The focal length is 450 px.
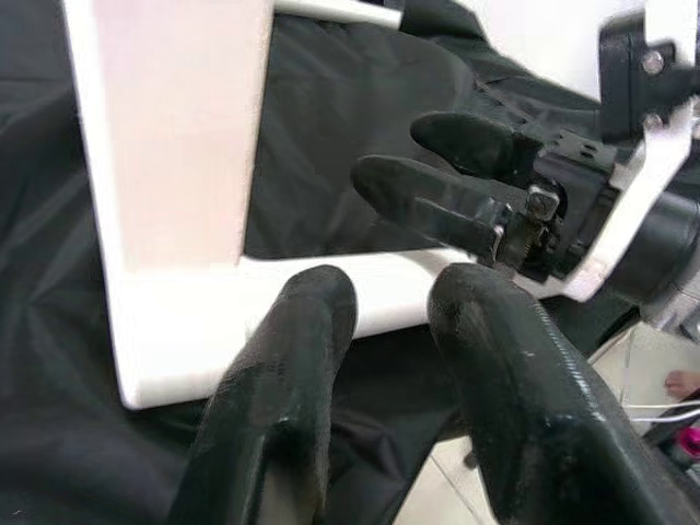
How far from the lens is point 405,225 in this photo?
204mm

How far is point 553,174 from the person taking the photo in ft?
0.55

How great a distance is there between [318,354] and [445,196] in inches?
5.24

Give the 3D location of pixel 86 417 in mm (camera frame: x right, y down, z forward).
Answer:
(-107, 63, 177)

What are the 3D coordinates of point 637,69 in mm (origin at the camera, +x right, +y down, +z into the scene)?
(92, -62, 144)

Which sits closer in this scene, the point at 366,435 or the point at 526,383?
the point at 526,383

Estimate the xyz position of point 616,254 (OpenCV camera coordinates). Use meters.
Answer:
(0.098, -0.002, 0.165)

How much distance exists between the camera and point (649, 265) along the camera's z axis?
16.3 cm

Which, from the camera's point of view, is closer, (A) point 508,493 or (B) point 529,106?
(A) point 508,493

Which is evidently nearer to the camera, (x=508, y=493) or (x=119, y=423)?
(x=508, y=493)

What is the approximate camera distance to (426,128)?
237 mm

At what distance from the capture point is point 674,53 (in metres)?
0.14

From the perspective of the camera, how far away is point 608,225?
163 millimetres

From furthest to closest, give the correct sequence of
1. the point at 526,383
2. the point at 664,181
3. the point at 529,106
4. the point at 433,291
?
the point at 529,106 → the point at 664,181 → the point at 433,291 → the point at 526,383

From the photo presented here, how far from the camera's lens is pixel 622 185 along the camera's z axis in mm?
160

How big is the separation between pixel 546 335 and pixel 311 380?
1.38 inches

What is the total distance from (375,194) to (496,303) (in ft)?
0.47

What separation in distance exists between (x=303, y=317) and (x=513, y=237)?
0.12 m

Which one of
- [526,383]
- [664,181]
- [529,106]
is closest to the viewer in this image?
[526,383]

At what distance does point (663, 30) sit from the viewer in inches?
5.34

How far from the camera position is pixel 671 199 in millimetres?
162

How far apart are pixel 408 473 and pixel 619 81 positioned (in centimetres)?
17.9
